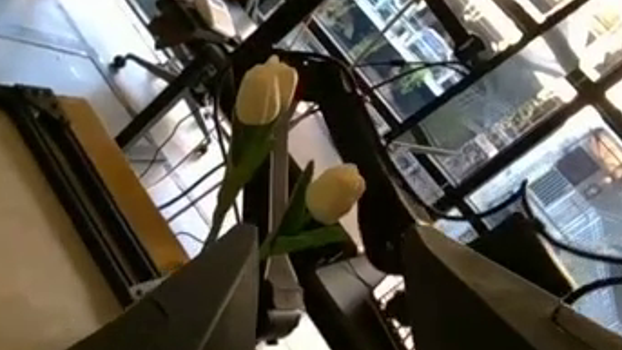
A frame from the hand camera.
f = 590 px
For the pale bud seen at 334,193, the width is 3.1 cm.
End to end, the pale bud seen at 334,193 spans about 4.4 cm.
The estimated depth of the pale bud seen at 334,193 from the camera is 39.7 cm.
